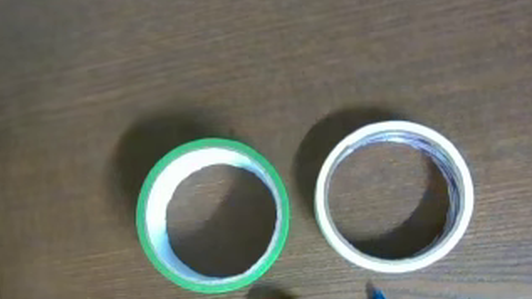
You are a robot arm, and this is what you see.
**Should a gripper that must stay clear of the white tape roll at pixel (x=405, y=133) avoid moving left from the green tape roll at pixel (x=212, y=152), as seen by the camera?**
no

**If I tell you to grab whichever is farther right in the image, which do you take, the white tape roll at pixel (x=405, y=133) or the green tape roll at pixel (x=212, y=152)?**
the white tape roll

